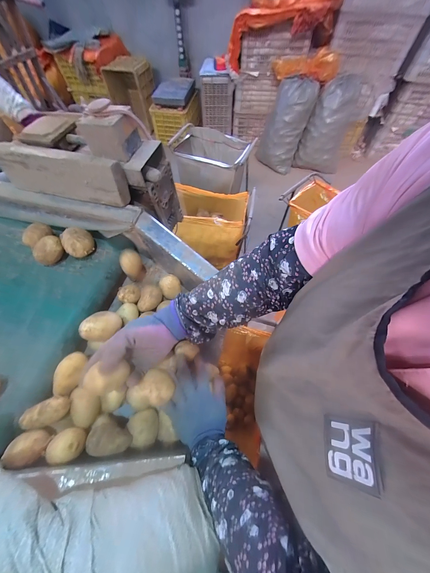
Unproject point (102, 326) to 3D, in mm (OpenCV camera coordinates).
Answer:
(-201, 71, 390)

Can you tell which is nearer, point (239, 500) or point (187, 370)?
point (239, 500)

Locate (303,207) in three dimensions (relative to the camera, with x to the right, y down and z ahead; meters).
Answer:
(0.317, -0.282, 0.779)

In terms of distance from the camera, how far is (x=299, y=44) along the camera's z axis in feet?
4.763

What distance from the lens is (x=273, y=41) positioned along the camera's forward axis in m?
1.561

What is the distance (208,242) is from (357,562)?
37.52 inches

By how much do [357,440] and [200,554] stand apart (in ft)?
0.780

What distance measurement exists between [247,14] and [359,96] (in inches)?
37.32

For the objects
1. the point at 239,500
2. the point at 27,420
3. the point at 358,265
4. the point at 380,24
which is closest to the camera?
the point at 358,265

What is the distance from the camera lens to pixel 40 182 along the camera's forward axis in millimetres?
465

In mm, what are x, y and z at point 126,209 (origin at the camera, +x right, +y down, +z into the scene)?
(-183, -159, 450)

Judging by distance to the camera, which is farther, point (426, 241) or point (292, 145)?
point (292, 145)

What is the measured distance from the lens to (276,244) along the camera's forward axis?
0.294 metres

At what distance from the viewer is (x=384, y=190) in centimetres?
17.7

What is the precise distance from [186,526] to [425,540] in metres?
0.246

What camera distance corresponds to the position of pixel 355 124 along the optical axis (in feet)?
5.540

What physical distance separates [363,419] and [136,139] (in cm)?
55.2

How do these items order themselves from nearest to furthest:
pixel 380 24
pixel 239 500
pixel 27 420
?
pixel 239 500
pixel 27 420
pixel 380 24

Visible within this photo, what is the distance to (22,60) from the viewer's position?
65.00 inches

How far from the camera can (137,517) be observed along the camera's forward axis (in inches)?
9.27

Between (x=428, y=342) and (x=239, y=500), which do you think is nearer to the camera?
(x=428, y=342)

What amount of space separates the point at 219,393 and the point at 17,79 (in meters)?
2.693

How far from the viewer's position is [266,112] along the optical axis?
190.1cm
